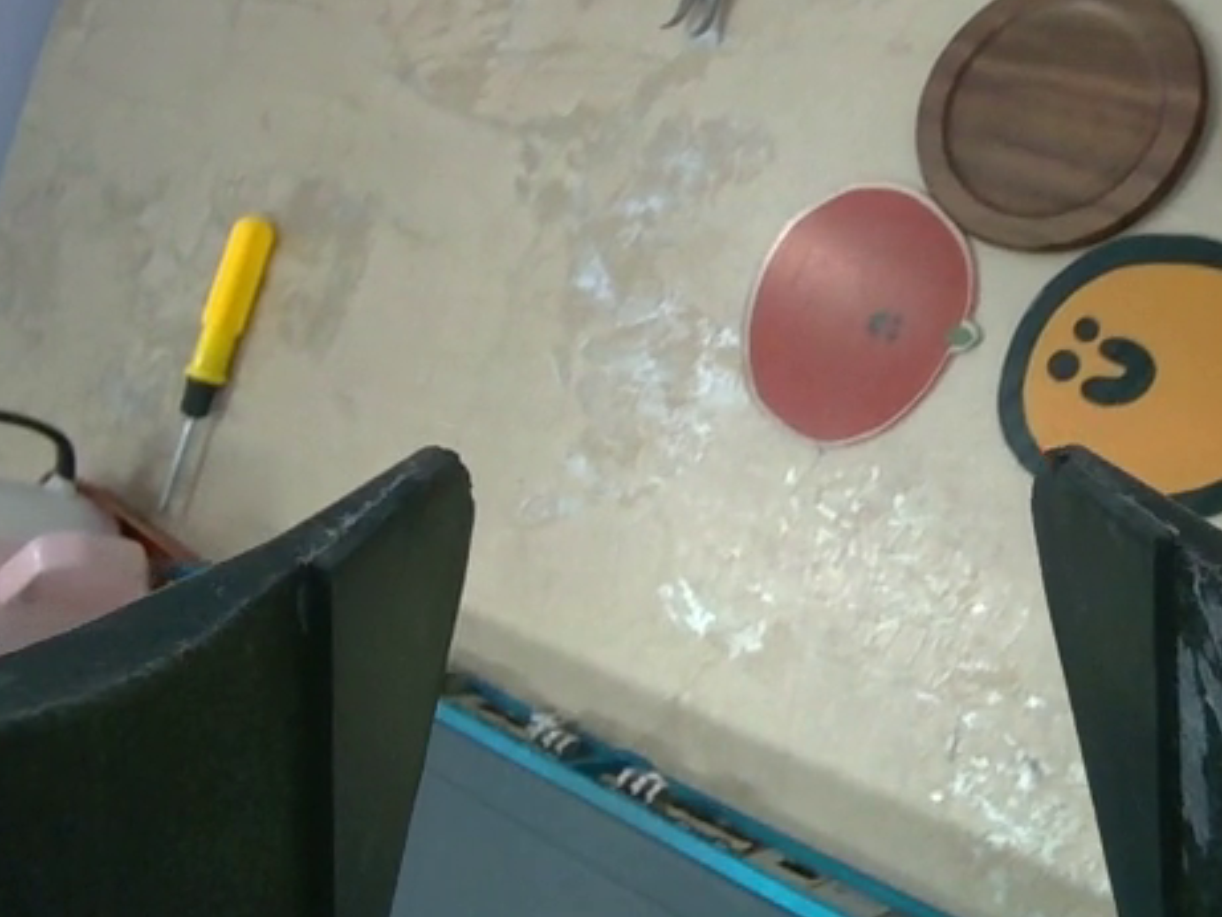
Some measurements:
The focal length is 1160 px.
Q1. Swinging the camera right or left: which one points it more away from the red coaster at (862,300)?
A1. Left.

Q2. If you stood opposite the camera facing the lens, which side is the red coaster at (862,300) on, left or right?
A2. Left.

